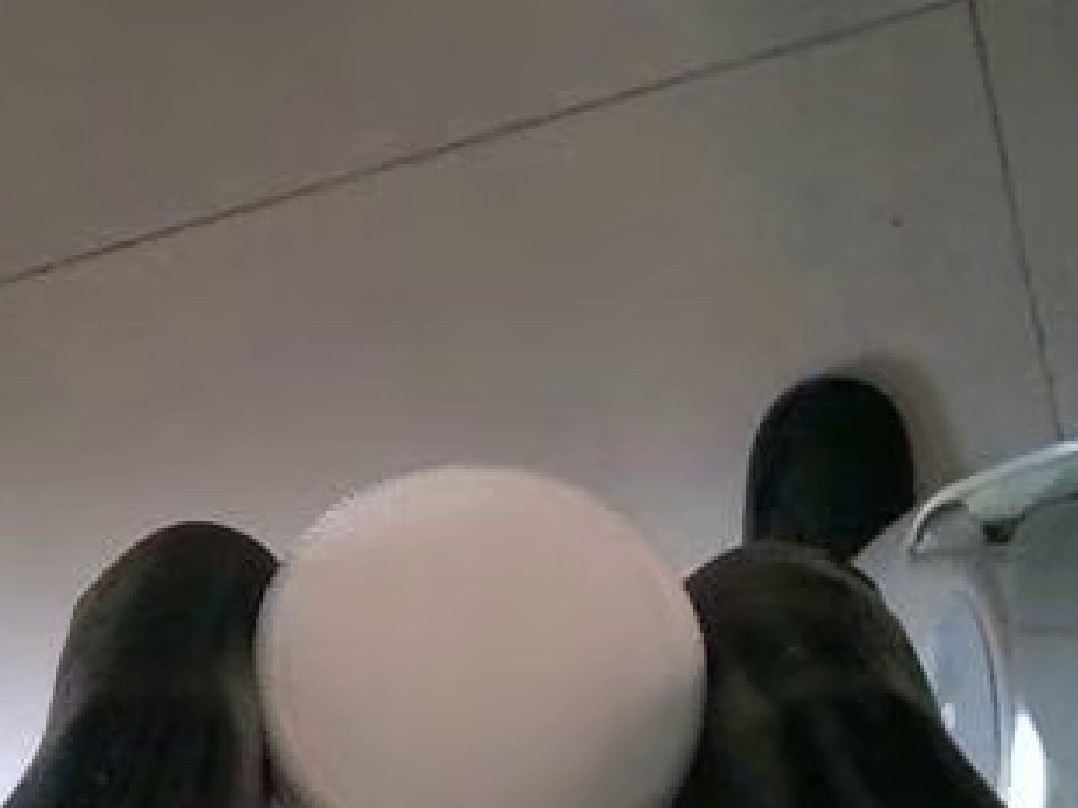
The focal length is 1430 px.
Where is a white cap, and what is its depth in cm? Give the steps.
Location: (481, 648)
Opposite edges: (264, 703), (701, 703)
Span in pixels = 701 - 264 = 437 px
Real span ≈ 2.6 cm
Distance = focal length × real span / span in pixels = 1430 × 2.6 / 437 = 8.5 cm
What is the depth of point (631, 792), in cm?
8.2
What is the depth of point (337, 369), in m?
0.651
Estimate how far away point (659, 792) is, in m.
0.083
